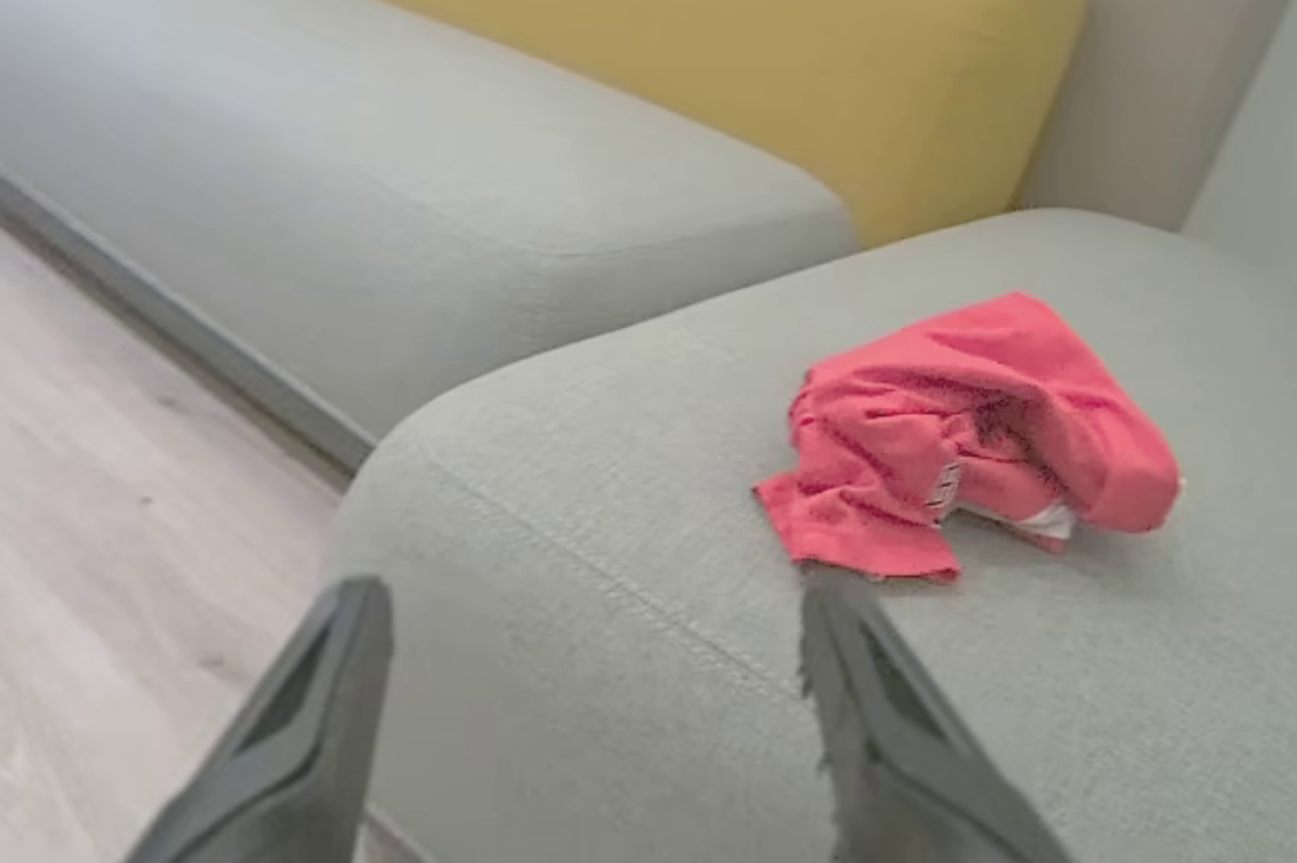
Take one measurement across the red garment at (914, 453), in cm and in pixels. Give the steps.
Physical span ≈ 17.6 cm
Edge pixels: (758, 492), (1128, 400)
Apparent span = √((1128 - 758)² + (492 - 400)²) = 381 px
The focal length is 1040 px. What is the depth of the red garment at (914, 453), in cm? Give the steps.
Depth = focal length × physical span / apparent span = 1040 × 17.6 / 381 = 48.0 cm
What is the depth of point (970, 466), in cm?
47.4
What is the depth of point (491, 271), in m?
0.83
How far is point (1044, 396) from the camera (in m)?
0.47
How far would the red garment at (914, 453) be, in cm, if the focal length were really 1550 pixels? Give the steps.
Depth = focal length × physical span / apparent span = 1550 × 17.6 / 381 = 71.6 cm
